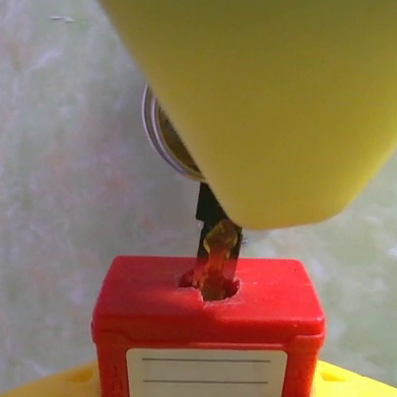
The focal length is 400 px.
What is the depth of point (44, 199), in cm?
39.6
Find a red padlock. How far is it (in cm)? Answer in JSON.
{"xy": [209, 361], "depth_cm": 6.5}
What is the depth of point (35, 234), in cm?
40.4
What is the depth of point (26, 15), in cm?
38.9
